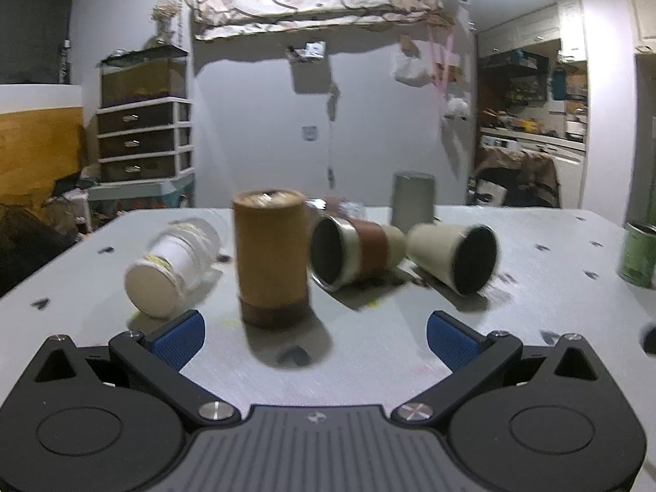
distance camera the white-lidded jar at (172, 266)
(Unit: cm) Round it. 32
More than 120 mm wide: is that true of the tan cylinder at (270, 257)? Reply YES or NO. NO
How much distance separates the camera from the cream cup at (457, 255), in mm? 340
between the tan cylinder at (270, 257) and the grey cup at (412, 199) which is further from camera grey cup
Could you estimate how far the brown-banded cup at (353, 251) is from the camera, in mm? 353
